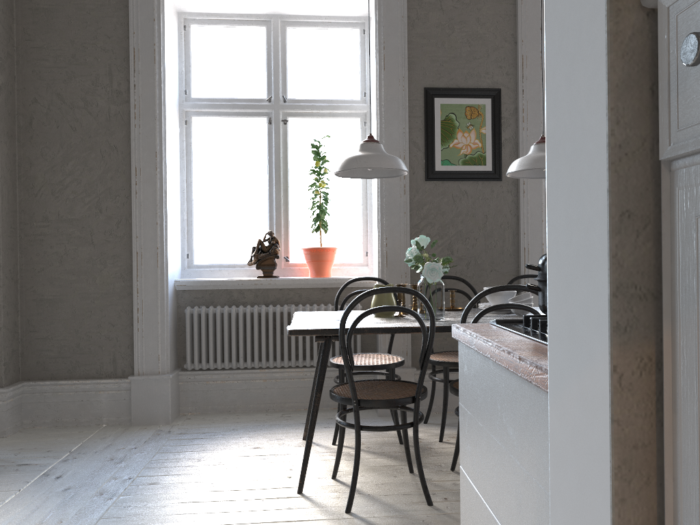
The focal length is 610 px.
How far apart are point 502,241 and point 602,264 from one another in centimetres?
349

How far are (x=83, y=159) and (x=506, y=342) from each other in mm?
3447

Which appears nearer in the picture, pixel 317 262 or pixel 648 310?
pixel 648 310

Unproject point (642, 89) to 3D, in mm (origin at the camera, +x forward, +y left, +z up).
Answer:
(617, -272, 177)

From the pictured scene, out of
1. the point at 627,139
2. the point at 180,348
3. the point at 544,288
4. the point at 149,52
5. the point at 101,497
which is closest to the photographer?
the point at 627,139

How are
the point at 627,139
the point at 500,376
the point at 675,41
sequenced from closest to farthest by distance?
the point at 675,41 < the point at 627,139 < the point at 500,376

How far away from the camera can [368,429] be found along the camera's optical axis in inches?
98.0

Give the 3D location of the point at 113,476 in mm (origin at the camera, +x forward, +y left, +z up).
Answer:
(2903, 1258, -1024)

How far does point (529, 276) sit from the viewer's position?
3.90m

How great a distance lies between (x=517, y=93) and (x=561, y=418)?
144 inches

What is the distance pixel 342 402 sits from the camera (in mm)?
2545

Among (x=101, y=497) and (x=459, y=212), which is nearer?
(x=101, y=497)

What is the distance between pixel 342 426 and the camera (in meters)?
2.80

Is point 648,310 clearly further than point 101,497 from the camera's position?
No

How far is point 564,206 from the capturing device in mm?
731

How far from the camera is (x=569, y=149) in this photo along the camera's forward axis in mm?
715

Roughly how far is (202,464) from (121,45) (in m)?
2.62

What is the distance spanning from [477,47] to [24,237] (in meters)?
3.16

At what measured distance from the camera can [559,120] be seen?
29.2 inches

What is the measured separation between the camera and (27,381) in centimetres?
376

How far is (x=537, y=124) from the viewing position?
4055 mm

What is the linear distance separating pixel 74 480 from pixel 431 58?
3.20 metres

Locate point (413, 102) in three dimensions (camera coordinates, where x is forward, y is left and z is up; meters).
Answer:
(4.01, -0.25, 1.06)
